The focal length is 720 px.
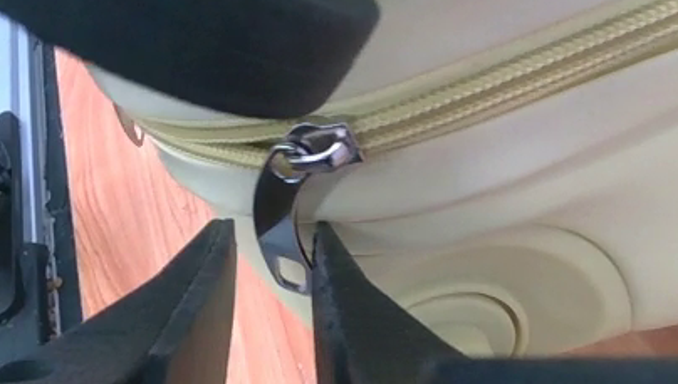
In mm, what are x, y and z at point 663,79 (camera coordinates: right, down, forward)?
(58, -20, 131)

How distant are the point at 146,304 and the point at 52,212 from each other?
0.437m

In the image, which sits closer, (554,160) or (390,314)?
(390,314)

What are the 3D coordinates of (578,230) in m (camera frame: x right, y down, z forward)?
(0.051, 0.008, 0.158)

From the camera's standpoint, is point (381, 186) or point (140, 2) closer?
point (140, 2)

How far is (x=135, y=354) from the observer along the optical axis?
0.261ft

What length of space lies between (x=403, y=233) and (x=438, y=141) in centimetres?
2.5

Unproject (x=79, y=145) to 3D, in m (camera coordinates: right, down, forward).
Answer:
(-0.193, -0.035, 0.525)

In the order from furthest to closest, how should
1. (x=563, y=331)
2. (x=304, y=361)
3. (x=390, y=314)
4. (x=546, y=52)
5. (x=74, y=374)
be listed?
(x=304, y=361) > (x=563, y=331) > (x=546, y=52) > (x=390, y=314) > (x=74, y=374)

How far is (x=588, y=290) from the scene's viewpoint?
172mm

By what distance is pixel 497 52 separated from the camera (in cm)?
12.2

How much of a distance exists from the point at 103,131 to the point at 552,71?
0.450 m

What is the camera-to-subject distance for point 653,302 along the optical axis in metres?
0.182

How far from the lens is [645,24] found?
4.80 inches

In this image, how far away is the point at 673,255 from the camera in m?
0.170

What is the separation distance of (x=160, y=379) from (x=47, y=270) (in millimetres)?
428

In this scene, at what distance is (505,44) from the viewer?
0.399 ft

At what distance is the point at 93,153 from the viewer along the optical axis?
0.513m

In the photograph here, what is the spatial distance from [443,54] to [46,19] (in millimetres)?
83

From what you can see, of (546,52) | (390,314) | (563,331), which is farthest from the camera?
(563,331)

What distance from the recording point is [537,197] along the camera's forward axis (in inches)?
5.77

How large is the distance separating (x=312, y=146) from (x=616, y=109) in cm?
5.6

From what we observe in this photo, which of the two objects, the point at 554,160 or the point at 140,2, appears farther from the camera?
the point at 554,160
